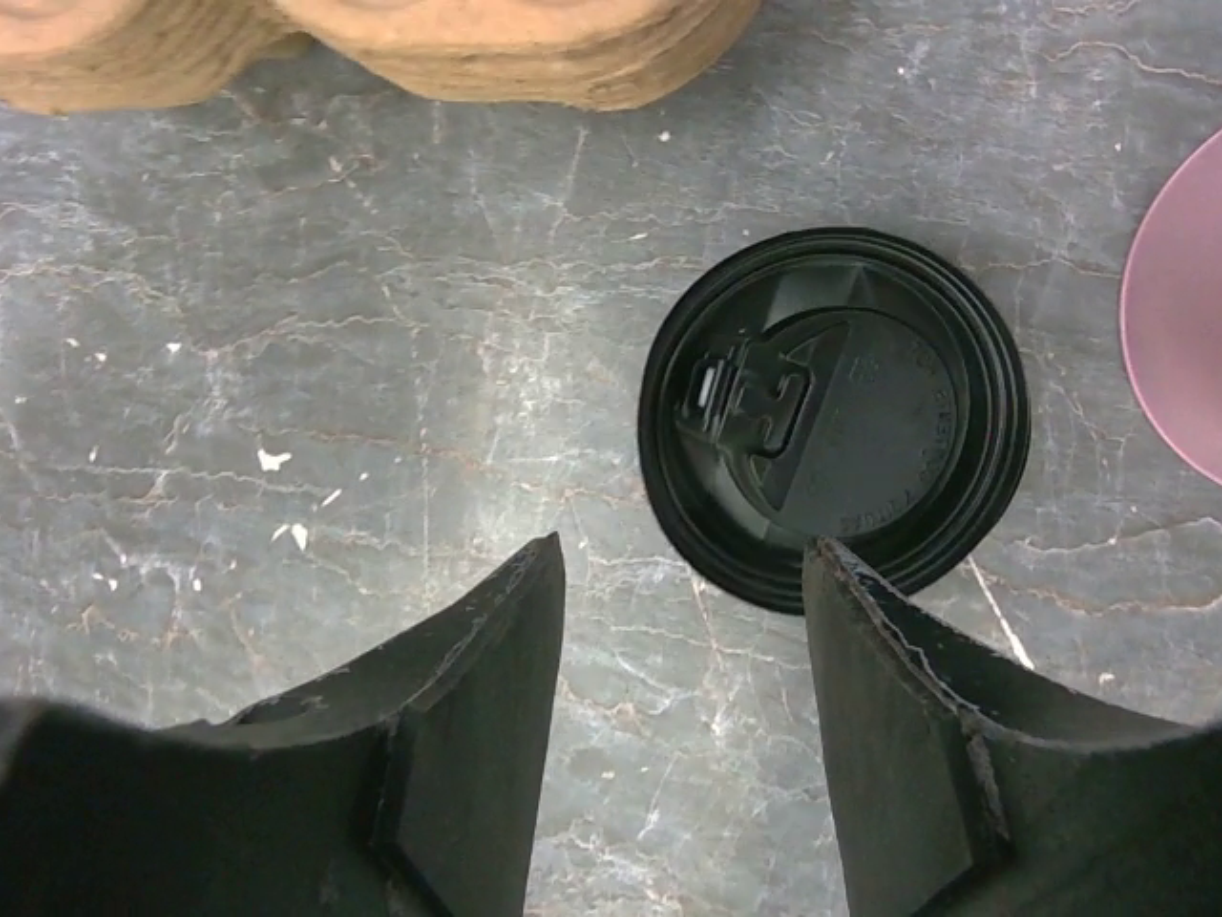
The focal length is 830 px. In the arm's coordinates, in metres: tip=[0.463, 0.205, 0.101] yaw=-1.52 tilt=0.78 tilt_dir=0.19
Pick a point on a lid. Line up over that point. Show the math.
Lid: at (833, 400)
Where the gripper would land: (718, 495)
Error right in the picture ≈ 0.028 m
Error up in the picture ≈ 0.025 m
Picture right, in the arm's axes = (cos(yaw), sin(yaw)) = (cos(-1.52), sin(-1.52)) = (0.051, -0.999)
Picture up, in the arm's axes = (-sin(yaw), cos(yaw)) = (0.999, 0.051)
Move = error right × picture right + error up × picture up = 0.028 × (0.051, -0.999) + 0.025 × (0.999, 0.051) = (0.026, -0.027) m
New position = tip + move = (0.463, 0.205) + (0.026, -0.027) = (0.489, 0.178) m
Distance to move = √(0.026² + (-0.027)²) = 0.037 m
Lined up already (within 0.02 m)? 0.037 ≥ 0.02, so no
